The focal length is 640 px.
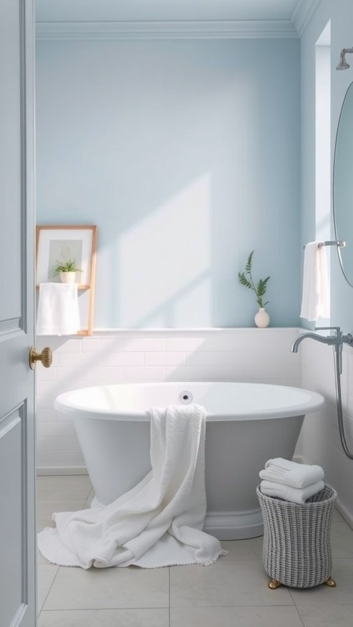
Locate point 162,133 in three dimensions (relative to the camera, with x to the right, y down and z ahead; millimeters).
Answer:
(-94, -1184, 4184)

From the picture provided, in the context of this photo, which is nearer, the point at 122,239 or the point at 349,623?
the point at 349,623

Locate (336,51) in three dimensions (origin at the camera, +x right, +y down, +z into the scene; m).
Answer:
(0.83, -1.37, 3.32)

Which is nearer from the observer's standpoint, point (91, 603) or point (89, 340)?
point (91, 603)

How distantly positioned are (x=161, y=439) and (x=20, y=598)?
4.10 feet

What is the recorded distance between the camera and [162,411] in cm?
289

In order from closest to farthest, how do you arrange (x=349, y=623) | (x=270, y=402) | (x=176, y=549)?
(x=349, y=623) → (x=176, y=549) → (x=270, y=402)

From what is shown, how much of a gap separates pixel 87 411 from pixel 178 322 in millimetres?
1398

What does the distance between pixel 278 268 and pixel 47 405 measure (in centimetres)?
177

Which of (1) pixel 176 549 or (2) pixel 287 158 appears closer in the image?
(1) pixel 176 549

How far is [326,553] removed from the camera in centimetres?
250

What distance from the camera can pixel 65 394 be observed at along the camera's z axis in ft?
11.1

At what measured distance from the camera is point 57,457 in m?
4.14

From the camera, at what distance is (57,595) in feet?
8.09

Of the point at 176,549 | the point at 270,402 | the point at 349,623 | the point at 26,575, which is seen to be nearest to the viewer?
the point at 26,575

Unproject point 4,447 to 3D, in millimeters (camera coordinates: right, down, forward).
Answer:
(-415, 325, 1541)

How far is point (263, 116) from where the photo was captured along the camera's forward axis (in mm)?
4195

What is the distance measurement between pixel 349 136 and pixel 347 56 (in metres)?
0.39

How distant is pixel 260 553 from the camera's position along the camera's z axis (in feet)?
9.37

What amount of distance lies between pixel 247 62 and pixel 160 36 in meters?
0.59

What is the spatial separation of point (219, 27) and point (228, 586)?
3.34 meters

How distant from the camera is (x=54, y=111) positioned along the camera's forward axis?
13.7 feet

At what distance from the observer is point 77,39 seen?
13.6 feet
